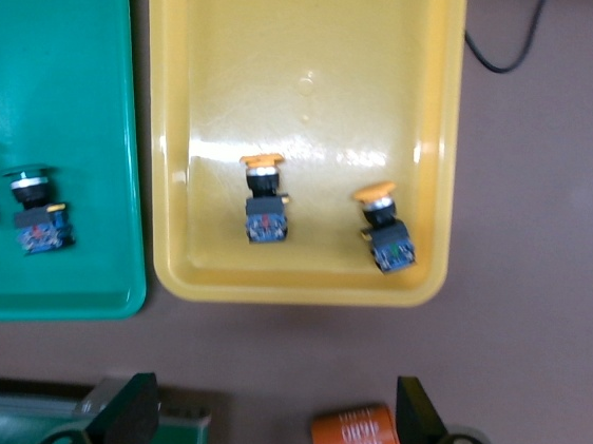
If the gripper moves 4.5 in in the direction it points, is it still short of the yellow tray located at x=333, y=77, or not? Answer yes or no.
yes
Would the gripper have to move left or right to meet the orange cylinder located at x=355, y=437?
right
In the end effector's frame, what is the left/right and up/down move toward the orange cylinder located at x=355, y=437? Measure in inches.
2.3 in right, 6.0 in down
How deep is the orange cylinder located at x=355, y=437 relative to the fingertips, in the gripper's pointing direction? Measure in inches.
~7.9 in
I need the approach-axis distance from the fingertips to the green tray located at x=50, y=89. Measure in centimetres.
~23.2 cm
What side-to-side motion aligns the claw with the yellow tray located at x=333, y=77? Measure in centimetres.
3.7 cm right
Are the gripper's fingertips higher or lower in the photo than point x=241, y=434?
higher
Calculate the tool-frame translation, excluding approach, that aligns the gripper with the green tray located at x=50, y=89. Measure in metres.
0.224 m left, 0.172 m up
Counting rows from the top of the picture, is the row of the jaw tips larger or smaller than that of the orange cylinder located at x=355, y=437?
smaller
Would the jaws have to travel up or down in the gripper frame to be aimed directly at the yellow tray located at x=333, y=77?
up
